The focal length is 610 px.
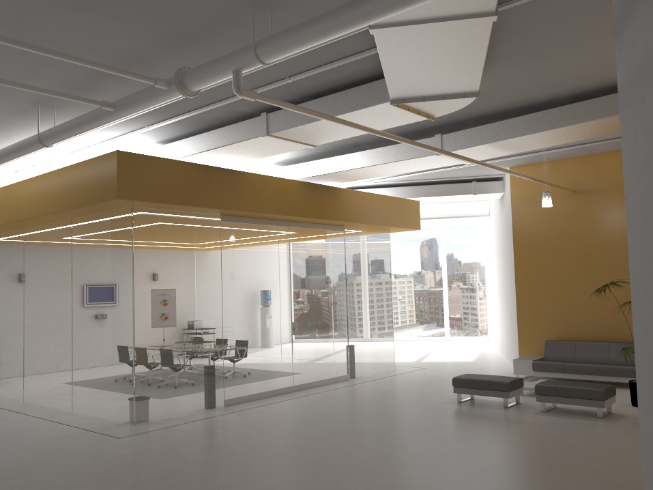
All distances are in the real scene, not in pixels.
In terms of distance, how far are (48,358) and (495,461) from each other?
7.97 m

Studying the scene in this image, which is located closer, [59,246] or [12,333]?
[59,246]

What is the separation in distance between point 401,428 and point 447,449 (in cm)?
119

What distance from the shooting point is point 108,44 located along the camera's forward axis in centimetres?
616

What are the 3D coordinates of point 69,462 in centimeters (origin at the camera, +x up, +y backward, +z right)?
(-256, -710, -302)

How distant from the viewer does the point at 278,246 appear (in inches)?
453

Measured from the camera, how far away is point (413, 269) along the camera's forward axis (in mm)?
21653

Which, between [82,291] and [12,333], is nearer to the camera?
[82,291]

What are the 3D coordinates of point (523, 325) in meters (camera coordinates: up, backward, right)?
(-1.75, -13.08, 4.24)

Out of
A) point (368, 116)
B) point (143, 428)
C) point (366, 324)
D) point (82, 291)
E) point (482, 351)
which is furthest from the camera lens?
point (482, 351)

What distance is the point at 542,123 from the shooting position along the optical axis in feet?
27.9

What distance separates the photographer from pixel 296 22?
229 inches

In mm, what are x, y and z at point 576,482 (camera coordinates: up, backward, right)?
(-2301, -5849, 2416)

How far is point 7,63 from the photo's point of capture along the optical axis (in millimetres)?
6580

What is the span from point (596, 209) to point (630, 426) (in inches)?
213

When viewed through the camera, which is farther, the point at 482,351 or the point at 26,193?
the point at 482,351

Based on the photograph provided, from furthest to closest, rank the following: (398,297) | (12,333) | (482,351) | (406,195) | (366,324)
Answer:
1. (398,297)
2. (482,351)
3. (406,195)
4. (366,324)
5. (12,333)

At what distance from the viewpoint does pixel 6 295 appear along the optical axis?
1200cm

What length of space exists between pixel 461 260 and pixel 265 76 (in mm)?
15370

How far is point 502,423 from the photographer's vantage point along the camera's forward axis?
8422 millimetres

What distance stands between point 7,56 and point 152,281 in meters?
3.96

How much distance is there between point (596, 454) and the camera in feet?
22.2

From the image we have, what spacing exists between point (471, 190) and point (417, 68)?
29.6 feet
